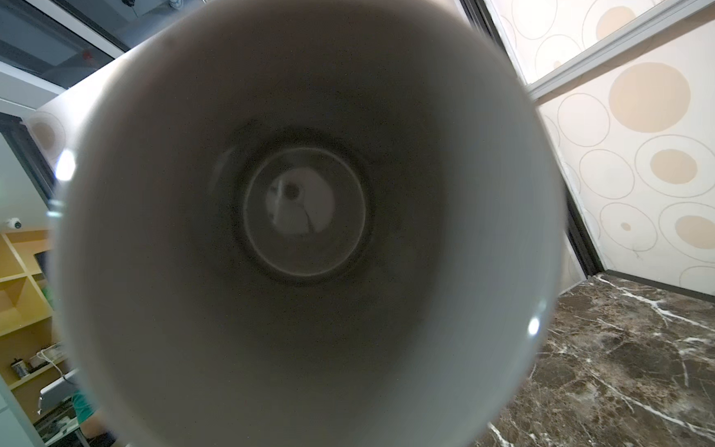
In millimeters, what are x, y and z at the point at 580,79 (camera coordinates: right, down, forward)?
(408, -248, 516)

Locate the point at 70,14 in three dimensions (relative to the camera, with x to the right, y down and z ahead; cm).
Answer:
(-166.7, -113.4, 153.1)

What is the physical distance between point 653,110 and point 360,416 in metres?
0.630

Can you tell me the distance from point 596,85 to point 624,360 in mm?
433

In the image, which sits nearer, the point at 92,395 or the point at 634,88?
the point at 92,395

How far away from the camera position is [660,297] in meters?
0.508

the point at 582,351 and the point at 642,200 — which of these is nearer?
the point at 582,351

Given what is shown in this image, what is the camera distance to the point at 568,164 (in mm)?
636

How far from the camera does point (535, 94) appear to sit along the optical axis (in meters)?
0.588

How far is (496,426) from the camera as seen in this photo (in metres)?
0.451

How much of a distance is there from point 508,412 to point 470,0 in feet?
2.555

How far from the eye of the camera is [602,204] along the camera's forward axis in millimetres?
606

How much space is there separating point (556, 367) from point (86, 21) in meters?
2.707

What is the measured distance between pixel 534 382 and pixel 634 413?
127 millimetres

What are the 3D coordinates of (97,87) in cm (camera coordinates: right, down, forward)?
(-59.1, -28.8, 60.2)

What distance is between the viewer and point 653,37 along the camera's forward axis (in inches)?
15.64

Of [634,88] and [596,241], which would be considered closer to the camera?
[634,88]

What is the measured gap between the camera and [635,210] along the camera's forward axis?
0.547 m

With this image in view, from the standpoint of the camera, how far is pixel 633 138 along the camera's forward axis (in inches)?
19.22

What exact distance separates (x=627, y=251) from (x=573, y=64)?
0.388 m

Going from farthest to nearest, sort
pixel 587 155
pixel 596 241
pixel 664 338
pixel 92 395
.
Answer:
pixel 596 241 > pixel 587 155 > pixel 664 338 > pixel 92 395

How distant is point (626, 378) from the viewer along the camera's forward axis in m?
0.418

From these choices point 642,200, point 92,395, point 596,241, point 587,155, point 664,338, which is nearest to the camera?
point 92,395
